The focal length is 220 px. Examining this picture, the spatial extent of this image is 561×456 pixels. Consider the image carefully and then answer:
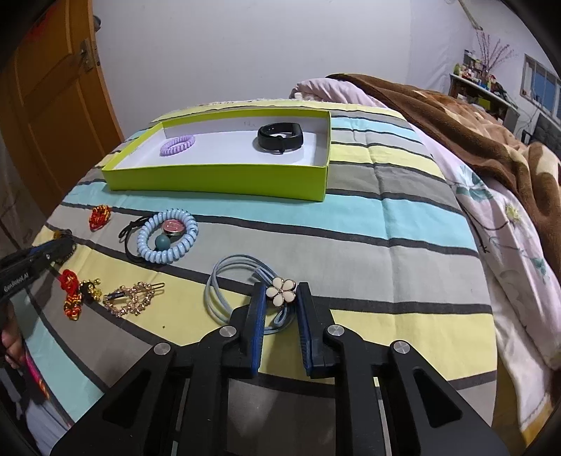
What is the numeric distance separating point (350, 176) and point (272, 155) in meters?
0.088

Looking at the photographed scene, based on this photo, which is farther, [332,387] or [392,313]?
[392,313]

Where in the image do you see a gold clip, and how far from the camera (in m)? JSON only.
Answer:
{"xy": [131, 298], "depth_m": 0.126}

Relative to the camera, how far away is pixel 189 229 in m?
0.156

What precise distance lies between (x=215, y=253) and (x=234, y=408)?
103 mm

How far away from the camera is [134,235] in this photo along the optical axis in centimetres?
16.6

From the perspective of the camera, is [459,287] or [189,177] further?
[189,177]

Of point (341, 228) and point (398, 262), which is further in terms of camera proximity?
point (341, 228)

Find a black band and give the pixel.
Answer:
(281,137)

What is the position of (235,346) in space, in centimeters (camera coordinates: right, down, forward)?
(-1.6, 4.2, 7.4)

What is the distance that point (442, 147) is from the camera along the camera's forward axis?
0.322 m

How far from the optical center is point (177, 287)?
0.432ft

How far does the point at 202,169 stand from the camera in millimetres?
171

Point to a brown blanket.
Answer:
(456, 123)

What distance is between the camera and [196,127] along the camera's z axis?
29.3cm

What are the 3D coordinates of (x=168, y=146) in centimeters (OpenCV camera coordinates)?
(-16.6, -13.4, 27.5)

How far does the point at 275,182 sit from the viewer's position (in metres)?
0.169

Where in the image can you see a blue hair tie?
[238,277]

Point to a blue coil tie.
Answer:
(167, 240)

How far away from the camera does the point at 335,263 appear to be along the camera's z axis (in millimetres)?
137

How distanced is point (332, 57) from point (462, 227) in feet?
4.699

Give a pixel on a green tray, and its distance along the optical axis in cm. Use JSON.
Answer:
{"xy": [217, 179], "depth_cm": 17.7}

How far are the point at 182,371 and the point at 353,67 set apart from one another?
5.425 ft
